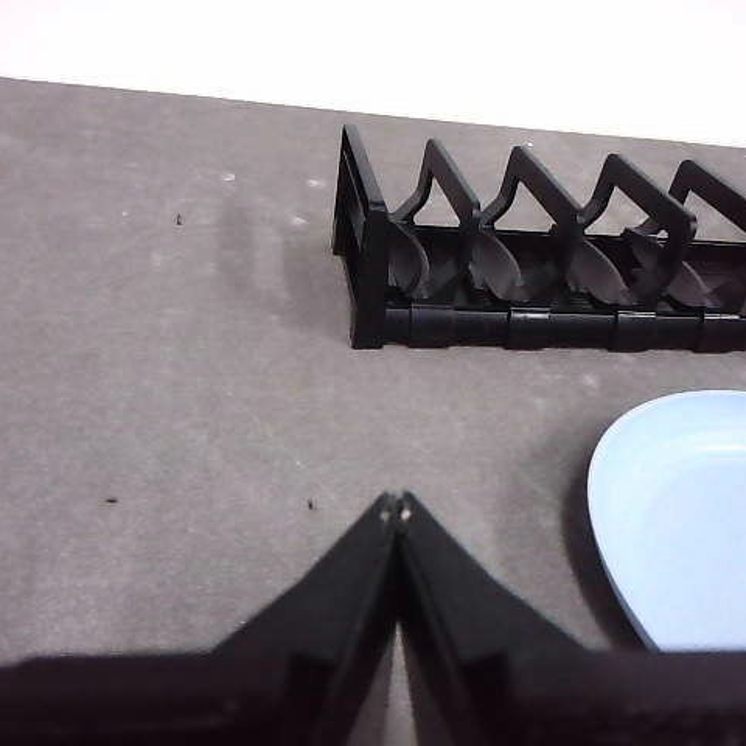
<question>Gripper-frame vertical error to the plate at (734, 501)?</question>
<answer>Down: 84 millimeters</answer>
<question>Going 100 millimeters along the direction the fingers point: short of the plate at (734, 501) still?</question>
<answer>Yes</answer>
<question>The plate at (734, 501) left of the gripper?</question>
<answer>No</answer>
